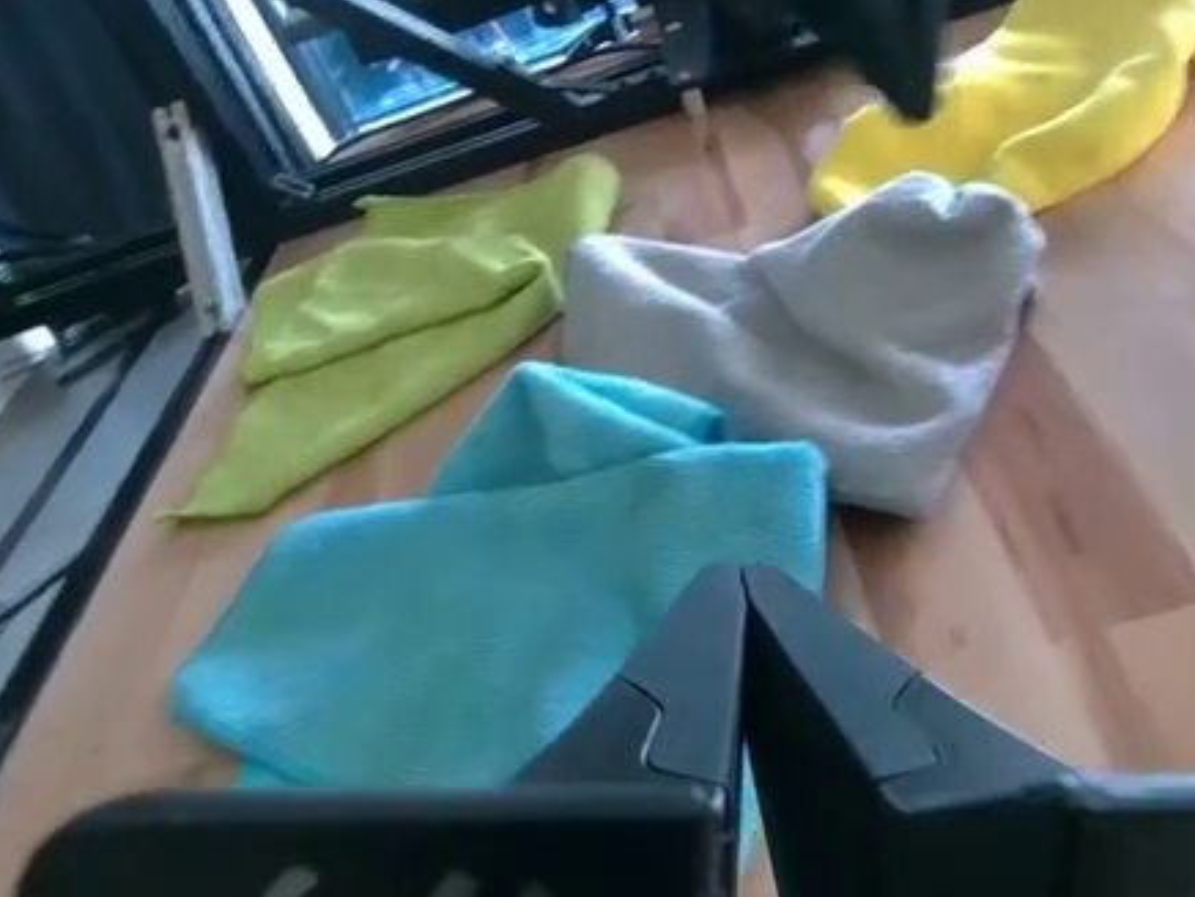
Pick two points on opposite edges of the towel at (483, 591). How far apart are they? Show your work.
True size: about 18.6 cm
Edges: (230, 748), (725, 442)
Size in the image = sqrt((725 - 230)^2 + (748 - 442)^2) = 582 px
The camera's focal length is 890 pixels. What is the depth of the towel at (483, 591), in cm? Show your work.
Distance from the camera = focal length * true size / size in the image = 890 * 18.6 / 582 = 28.4 cm
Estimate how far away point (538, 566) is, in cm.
28.8
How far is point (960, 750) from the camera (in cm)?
6.2
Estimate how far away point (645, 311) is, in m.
0.363
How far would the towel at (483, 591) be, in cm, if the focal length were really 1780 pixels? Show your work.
Distance from the camera = focal length * true size / size in the image = 1780 * 18.6 / 582 = 56.9 cm
